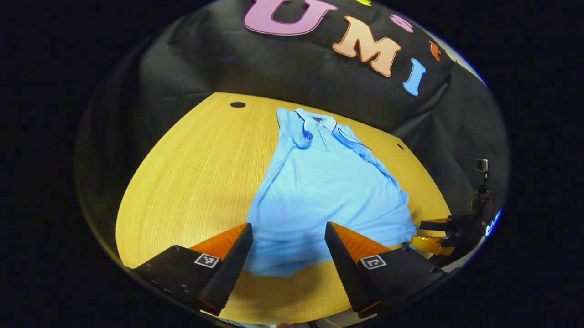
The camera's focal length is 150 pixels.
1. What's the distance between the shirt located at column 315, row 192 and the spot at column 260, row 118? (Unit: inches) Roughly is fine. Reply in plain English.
Going straight from the shirt located at column 315, row 192 to the spot at column 260, row 118 covers 11 in.
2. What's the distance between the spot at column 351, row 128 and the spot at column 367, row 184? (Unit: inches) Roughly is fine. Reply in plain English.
Going straight from the spot at column 351, row 128 to the spot at column 367, row 184 covers 13 in.
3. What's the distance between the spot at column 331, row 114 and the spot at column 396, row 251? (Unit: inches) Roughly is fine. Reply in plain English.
Going straight from the spot at column 331, row 114 to the spot at column 396, row 251 covers 25 in.
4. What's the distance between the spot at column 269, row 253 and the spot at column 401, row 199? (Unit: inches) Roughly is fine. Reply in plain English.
Going straight from the spot at column 269, row 253 to the spot at column 401, row 199 covers 13 in.
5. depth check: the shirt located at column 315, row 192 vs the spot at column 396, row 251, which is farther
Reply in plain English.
Ranking the shirt located at column 315, row 192 and the spot at column 396, row 251 by depth, the farther comes out as the shirt located at column 315, row 192.
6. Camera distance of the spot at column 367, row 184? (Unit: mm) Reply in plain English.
The estimated depth of the spot at column 367, row 184 from the camera is 304 mm.
